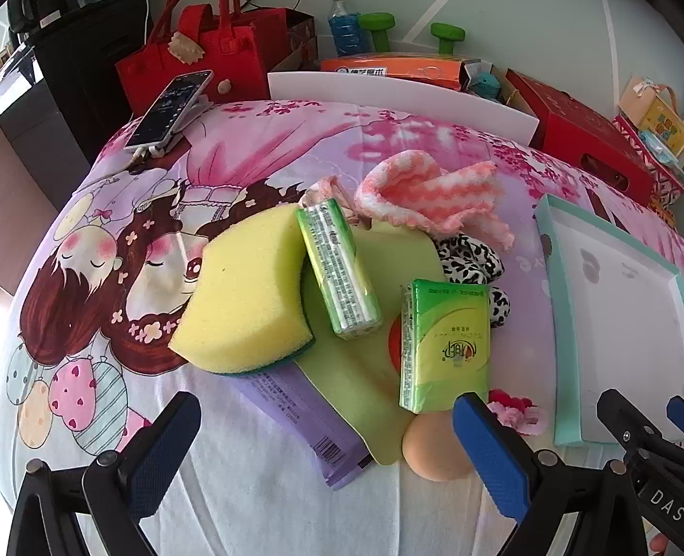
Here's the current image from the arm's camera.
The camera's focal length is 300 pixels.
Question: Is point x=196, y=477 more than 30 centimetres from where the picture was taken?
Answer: No

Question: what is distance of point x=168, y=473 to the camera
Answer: Along the camera's viewing axis, point x=168, y=473 is 6.6 centimetres out.

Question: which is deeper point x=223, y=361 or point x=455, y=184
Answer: Between point x=223, y=361 and point x=455, y=184, the object deeper in the scene is point x=455, y=184.

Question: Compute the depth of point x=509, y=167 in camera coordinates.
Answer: Relative to the camera, point x=509, y=167 sits at a depth of 30.3 centimetres.

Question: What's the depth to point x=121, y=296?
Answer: From the lens, point x=121, y=296 is about 19.9 centimetres away.

